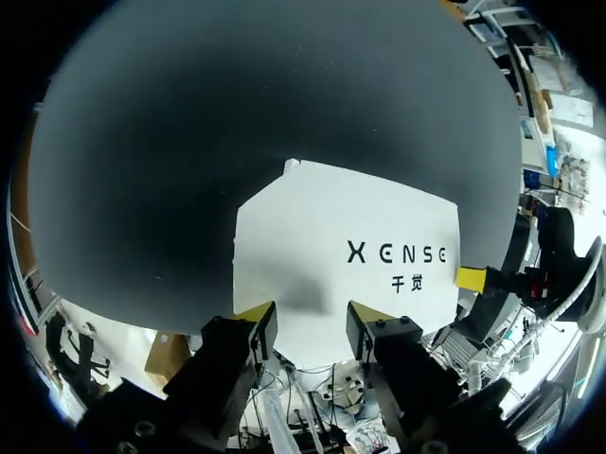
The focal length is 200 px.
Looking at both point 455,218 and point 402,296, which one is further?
point 455,218

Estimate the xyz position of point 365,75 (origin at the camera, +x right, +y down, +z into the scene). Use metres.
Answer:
(0.058, -0.173, 0.160)

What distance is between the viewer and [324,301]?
0.418ft

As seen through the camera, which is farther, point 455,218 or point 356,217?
point 455,218

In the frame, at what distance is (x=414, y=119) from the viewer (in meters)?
0.191

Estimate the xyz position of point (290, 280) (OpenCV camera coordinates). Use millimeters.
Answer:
(-13, 28, 118)

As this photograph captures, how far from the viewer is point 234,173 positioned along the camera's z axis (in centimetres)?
15.9

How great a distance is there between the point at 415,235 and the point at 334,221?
0.305ft

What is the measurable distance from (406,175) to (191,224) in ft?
0.769

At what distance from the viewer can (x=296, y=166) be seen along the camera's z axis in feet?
0.454

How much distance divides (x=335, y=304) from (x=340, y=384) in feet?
6.951

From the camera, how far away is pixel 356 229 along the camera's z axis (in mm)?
136

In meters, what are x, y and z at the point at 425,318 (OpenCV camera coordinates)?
(0.119, 0.089, 0.172)

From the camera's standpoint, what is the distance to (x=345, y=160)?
0.603ft

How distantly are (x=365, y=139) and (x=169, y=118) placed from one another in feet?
0.635

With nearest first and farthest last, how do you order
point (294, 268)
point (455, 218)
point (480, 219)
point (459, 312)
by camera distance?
1. point (294, 268)
2. point (455, 218)
3. point (480, 219)
4. point (459, 312)

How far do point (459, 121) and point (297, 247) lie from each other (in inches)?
12.52

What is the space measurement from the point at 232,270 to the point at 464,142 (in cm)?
37.2

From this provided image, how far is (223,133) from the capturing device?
0.477ft

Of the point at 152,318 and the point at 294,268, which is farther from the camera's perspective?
the point at 152,318

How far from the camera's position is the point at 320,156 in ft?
0.578

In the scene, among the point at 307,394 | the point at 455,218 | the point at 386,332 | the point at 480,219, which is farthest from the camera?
the point at 307,394

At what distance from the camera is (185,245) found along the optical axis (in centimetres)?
16.2
